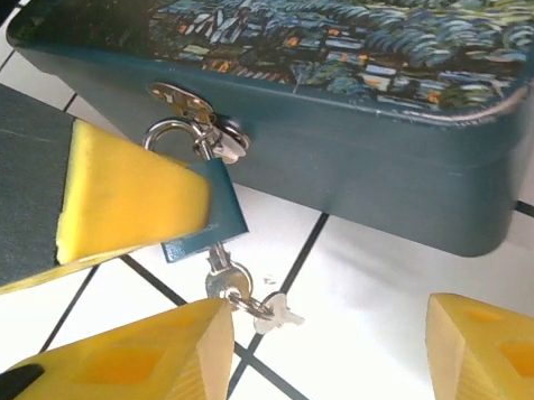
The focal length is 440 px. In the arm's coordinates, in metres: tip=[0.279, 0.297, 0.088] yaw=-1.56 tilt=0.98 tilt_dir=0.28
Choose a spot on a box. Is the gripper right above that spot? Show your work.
Box: pixel (373, 27)
Spot straight below the gripper: (408, 343)
Offset right in the image: about 0.018 m (measured parallel to the ground, though from here the point appears left of the landing spot)
Offset up in the image: about 0.062 m
Image right, in the arm's axes = (cos(yaw), sin(yaw)) = (cos(-1.56), sin(-1.56)) = (0.011, -1.000)
Image up, in the arm's axes = (-sin(yaw), cos(yaw)) = (1.000, 0.011)
Move = offset right * image right + offset up * image up = 0.018 * (0.011, -1.000) + 0.062 * (1.000, 0.011) = (0.062, -0.017) m
Target = tip + move = (0.279, 0.297) + (0.062, -0.017) = (0.341, 0.280) m
Length of the move = sqrt(0.062^2 + (-0.017)^2) = 0.064 m
Lined up (within 0.02 m)? 0.064 >= 0.02, so no
